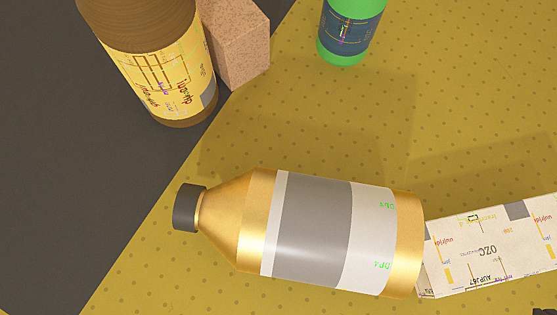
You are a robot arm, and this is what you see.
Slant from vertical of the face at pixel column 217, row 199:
53°
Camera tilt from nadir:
19°
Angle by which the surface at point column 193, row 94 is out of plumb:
0°
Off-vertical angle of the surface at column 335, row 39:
0°
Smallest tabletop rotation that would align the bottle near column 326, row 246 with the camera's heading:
84°
